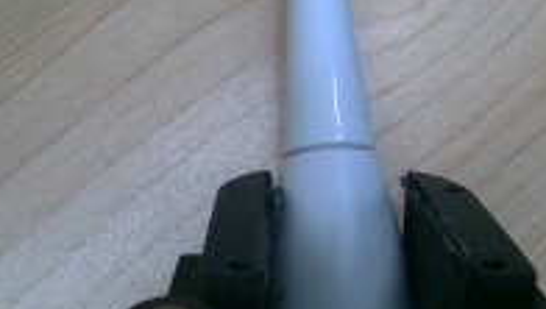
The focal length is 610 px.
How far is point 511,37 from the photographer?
0.408 ft

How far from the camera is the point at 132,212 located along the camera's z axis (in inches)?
4.44

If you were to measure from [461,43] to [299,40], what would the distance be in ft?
0.15

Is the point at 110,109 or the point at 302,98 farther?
the point at 110,109

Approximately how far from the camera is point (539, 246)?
0.12 m

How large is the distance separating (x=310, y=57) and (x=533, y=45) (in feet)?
0.19

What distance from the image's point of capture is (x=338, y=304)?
0.08 meters

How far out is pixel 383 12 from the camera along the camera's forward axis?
12.4 centimetres

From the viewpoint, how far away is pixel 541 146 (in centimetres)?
12.0

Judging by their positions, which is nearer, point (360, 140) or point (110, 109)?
point (360, 140)

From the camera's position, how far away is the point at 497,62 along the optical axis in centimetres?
12.3

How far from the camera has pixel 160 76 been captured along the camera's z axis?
0.388 ft

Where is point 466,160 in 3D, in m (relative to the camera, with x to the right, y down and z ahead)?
(0.038, 0.001, 0.119)

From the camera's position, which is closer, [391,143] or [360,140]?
[360,140]

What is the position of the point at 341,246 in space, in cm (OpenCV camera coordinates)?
(1.0, 1.3, 8.6)

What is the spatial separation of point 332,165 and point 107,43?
0.182 ft

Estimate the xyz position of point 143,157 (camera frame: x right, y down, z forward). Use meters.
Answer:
(-0.024, 0.001, 0.115)

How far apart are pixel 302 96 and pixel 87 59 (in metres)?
0.05

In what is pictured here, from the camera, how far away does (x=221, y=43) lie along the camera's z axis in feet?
0.40
